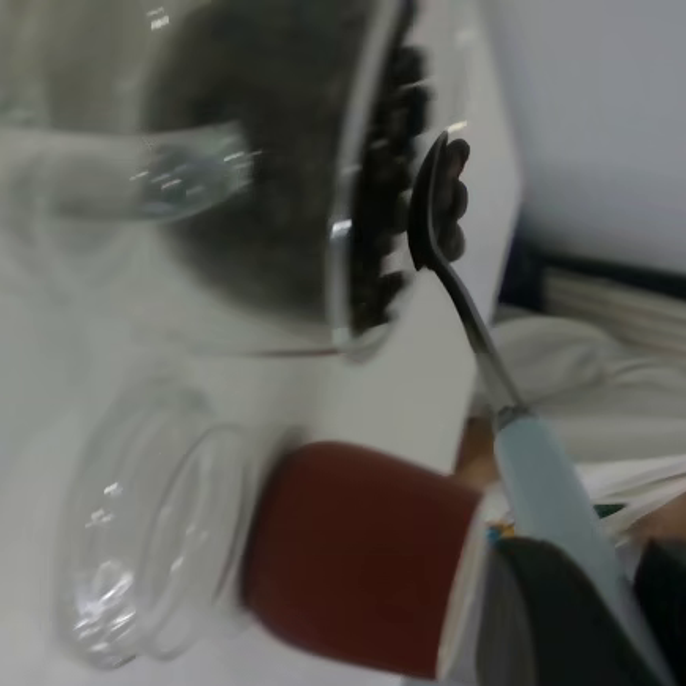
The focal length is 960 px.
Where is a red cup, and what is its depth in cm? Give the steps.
Position in the image: (366, 548)
Endpoints: (334, 657), (394, 460)
Span in the image = sqrt((394 - 334)^2 + (657 - 460)^2) = 206 px
Real span: about 8.6 cm
Depth = focal length * real span / span in the image = 960 * 8.6 / 206 = 40.1 cm
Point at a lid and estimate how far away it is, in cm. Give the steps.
Position in the image: (156, 508)
Endpoints: (132, 659), (179, 385)
Span in the image = sqrt((179 - 132)^2 + (659 - 385)^2) = 278 px
Real span: about 9.5 cm
Depth = focal length * real span / span in the image = 960 * 9.5 / 278 = 32.8 cm
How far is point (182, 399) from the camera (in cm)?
31.2
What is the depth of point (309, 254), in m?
0.171
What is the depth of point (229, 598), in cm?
40.2
